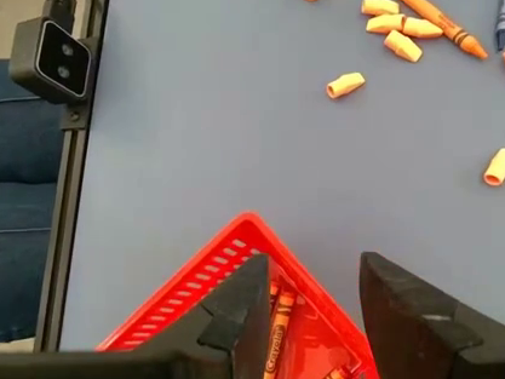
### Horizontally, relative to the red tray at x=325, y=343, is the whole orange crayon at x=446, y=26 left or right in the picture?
Right.

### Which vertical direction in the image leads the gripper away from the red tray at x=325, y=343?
Up.

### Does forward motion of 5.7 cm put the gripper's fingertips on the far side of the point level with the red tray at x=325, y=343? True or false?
False.

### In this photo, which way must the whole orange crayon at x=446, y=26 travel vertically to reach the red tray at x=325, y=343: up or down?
Down.

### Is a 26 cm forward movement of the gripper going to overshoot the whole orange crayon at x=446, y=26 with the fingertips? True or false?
True.

